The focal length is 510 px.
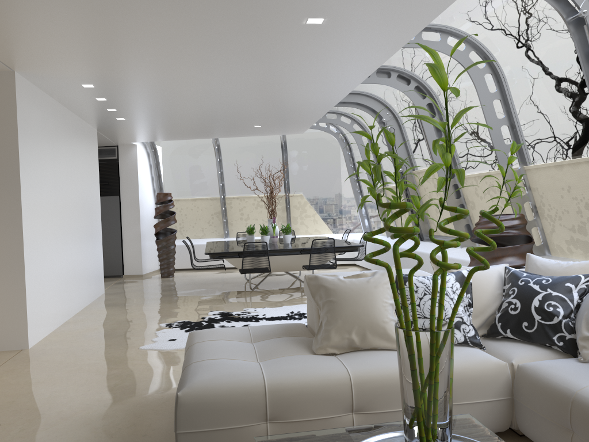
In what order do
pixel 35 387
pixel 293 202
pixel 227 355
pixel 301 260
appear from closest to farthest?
1. pixel 227 355
2. pixel 35 387
3. pixel 301 260
4. pixel 293 202

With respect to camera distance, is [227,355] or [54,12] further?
[54,12]

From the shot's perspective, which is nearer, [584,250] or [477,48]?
[584,250]

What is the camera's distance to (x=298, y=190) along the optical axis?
1208 centimetres

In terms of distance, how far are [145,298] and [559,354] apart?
21.8ft

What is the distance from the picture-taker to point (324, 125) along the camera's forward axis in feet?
37.0

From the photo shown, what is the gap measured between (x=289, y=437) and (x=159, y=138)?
914 centimetres

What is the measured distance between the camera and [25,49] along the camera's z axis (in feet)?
15.2

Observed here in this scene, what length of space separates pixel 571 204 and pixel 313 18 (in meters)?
3.13

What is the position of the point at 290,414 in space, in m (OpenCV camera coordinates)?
(-0.02, 1.00, 2.64)

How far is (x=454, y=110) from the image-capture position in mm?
6766

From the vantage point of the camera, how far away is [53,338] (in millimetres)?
5780

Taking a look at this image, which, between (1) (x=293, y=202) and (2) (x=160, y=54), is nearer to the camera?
(2) (x=160, y=54)

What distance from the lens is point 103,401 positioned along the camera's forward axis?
3757 mm

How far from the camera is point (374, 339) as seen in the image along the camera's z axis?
3.07m

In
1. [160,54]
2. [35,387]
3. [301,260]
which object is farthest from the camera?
[301,260]

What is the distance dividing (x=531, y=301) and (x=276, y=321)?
3.56 meters

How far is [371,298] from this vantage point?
3149 mm

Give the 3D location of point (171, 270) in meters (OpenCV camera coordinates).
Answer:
(-2.64, 1.05, 10.89)

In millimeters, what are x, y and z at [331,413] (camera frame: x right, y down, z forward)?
(192, 1009, 2675)

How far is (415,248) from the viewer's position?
191 centimetres

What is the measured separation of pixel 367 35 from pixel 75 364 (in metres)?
4.04

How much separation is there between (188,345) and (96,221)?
19.4 feet
